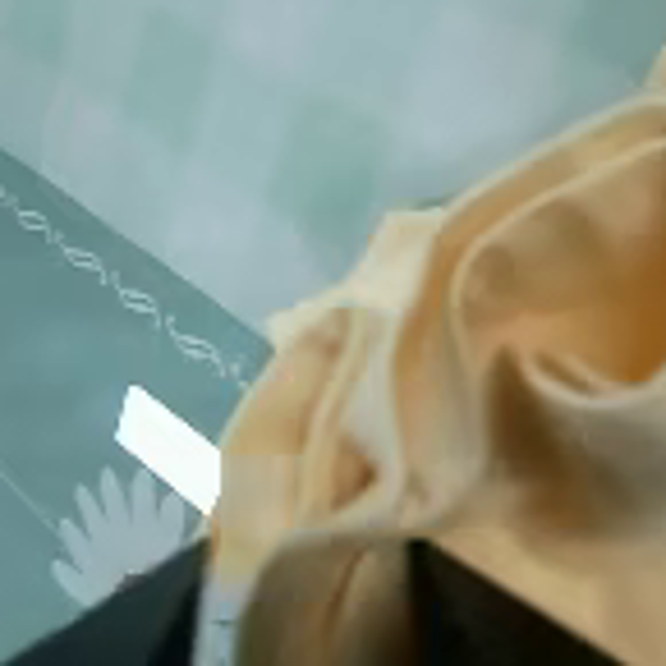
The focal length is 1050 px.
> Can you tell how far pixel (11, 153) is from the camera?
44.2 cm.
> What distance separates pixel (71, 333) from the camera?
42.6 cm.
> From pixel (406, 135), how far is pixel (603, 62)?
6.4 cm.
